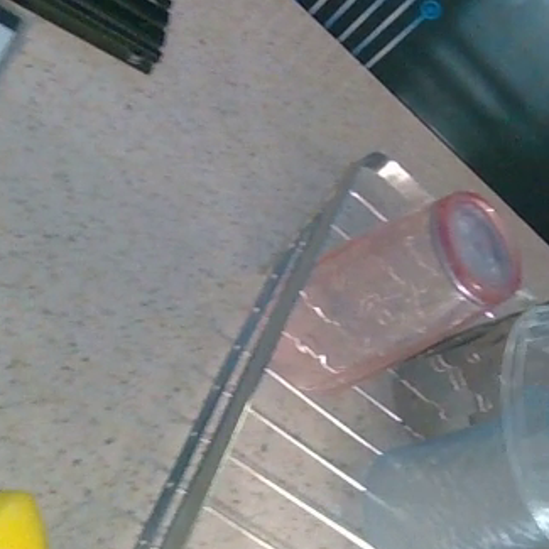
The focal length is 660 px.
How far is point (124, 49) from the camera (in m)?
0.428
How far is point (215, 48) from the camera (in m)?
0.503
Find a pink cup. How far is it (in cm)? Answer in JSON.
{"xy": [402, 293], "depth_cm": 32.9}
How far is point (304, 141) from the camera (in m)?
0.533
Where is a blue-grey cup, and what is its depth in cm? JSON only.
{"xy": [478, 502], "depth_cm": 33.2}
